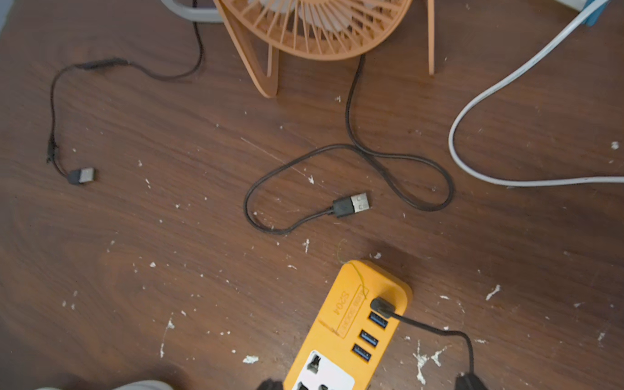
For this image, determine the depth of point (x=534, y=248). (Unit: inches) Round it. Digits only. 7
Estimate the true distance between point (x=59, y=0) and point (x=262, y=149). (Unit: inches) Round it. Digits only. 14
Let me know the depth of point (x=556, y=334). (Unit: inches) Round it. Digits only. 7
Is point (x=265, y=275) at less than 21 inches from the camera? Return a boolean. true
